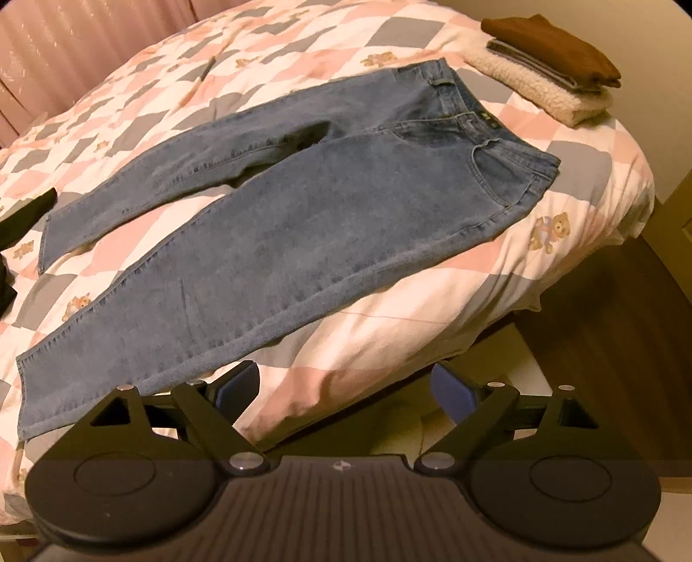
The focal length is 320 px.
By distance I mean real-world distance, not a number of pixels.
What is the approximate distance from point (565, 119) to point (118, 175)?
87.8 cm

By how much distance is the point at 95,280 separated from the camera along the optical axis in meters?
0.413

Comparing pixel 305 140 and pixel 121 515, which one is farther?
pixel 305 140

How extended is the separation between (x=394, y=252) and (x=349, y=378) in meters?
0.139

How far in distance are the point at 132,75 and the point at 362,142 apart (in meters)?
1.009

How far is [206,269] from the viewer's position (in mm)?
364

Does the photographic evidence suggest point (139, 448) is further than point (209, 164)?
No

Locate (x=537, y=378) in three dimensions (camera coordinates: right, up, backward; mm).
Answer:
(560, -244, -778)

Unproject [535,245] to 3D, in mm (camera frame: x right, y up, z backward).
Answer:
(237, 58, -341)

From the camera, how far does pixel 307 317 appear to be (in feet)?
1.055

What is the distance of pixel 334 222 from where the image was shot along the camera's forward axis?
1.197 feet

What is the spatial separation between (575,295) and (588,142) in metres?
0.620

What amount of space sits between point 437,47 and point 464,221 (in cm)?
54.3

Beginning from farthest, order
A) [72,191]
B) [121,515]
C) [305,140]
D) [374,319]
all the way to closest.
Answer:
[72,191]
[305,140]
[374,319]
[121,515]

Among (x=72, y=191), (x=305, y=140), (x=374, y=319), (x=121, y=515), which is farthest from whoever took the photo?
(x=72, y=191)

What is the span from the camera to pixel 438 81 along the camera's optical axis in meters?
0.454

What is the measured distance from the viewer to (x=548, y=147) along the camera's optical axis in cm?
38.7

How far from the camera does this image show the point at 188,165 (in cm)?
44.0

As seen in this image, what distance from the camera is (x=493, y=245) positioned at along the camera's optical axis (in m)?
0.340

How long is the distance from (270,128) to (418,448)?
788mm

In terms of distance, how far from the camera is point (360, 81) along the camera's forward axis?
50.0cm

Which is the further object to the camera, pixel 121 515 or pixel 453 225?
pixel 453 225

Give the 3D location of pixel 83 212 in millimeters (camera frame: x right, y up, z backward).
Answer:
(-533, 167, -502)
